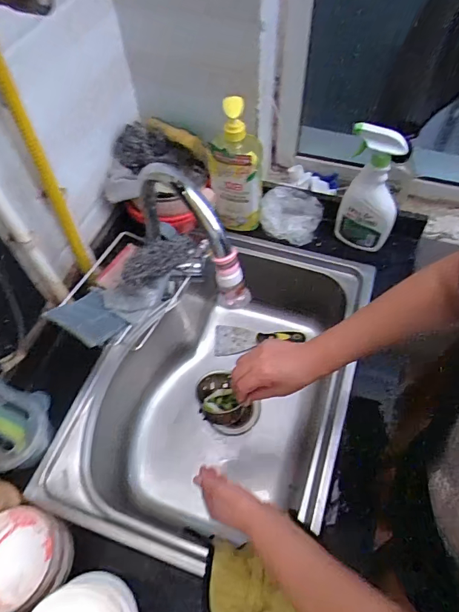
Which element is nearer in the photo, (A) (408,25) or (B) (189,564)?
(B) (189,564)

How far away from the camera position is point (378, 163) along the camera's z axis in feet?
2.28

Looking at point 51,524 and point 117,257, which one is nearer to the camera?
point 51,524

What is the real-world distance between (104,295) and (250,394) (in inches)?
10.60

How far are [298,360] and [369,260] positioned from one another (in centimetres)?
38.6

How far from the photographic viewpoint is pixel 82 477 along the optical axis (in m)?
0.64

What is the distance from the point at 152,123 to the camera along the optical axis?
0.80 m

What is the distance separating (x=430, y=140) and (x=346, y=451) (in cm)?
74.6

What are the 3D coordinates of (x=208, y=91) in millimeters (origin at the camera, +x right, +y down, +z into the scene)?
(-42, -416, 818)

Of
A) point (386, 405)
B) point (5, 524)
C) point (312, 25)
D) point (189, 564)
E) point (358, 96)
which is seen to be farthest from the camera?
point (358, 96)

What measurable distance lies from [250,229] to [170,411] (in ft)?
1.41

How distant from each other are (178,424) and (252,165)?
1.834ft

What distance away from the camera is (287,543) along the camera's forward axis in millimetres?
431

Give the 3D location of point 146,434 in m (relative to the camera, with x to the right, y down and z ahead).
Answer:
(-0.177, 0.272, 0.898)

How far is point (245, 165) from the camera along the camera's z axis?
2.444 feet

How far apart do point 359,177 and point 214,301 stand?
0.41 m

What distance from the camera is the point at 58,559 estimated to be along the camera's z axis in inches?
20.54

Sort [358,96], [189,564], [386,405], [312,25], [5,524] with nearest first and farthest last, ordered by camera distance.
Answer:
[5,524]
[189,564]
[386,405]
[312,25]
[358,96]

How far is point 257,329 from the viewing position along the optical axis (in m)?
0.96

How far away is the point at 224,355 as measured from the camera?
3.127ft

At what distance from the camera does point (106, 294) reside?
2.111ft

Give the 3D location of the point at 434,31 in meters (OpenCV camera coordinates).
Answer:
(0.420, -0.562, 0.866)

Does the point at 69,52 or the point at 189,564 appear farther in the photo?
the point at 69,52
